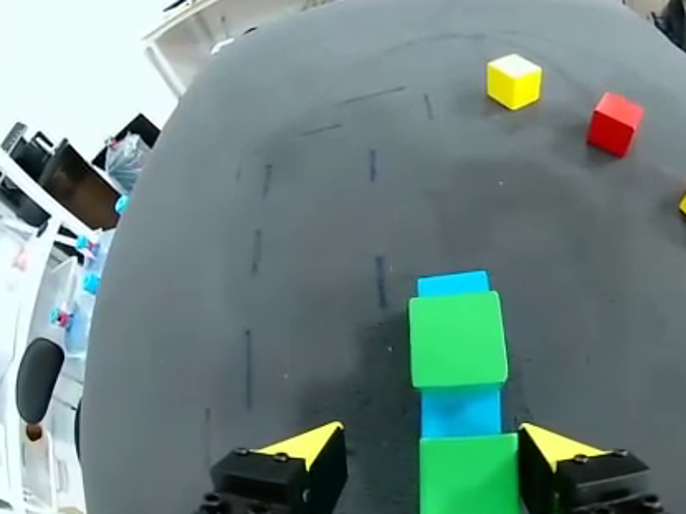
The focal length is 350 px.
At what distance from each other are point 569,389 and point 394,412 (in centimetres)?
8.4

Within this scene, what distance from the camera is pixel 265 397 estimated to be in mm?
178

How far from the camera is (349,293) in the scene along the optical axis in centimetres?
19.0

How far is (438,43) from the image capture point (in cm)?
30.5

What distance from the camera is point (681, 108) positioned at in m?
0.176

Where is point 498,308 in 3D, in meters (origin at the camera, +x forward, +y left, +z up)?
(0.101, -0.048, -0.016)

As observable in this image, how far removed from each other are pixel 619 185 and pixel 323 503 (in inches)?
9.05

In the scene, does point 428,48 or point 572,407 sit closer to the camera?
point 572,407

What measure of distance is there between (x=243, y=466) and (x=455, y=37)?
0.393 m

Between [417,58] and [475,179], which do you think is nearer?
[475,179]

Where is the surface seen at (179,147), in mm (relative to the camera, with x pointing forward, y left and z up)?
(367, 199, 130)

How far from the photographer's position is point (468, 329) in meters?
0.100

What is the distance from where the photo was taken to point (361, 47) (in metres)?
0.346

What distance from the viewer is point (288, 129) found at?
0.965 feet

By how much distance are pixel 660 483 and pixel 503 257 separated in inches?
5.79

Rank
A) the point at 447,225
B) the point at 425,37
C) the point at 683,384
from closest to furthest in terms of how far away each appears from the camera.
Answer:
1. the point at 683,384
2. the point at 447,225
3. the point at 425,37

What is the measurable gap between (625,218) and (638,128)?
0.101 m

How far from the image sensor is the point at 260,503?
6.6 centimetres

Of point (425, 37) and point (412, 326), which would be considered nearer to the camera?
point (412, 326)

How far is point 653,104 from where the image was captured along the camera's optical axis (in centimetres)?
18.7

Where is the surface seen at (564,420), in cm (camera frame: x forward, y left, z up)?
(11.9, -9.6, -7.3)

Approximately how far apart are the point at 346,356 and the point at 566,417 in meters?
0.112

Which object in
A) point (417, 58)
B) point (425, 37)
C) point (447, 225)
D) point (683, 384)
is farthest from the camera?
point (425, 37)
